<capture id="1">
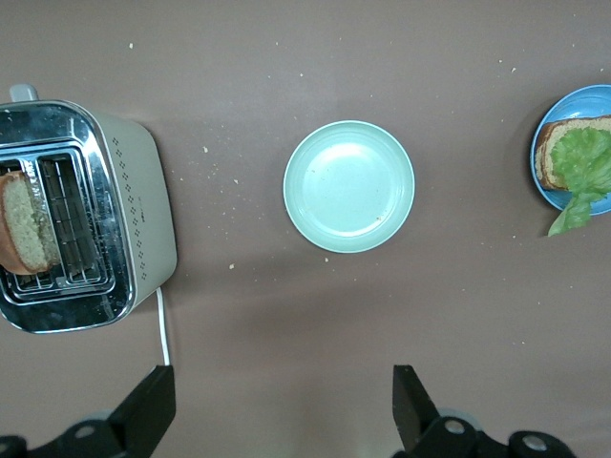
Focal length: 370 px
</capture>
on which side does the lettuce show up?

right

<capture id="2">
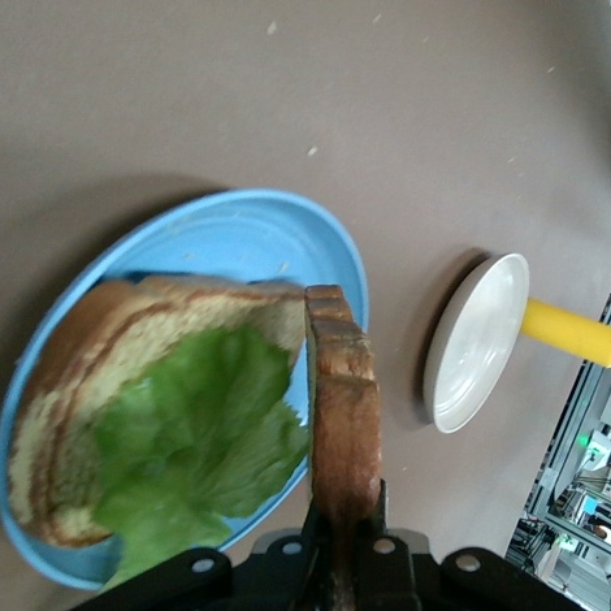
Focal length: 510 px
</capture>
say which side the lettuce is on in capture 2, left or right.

left

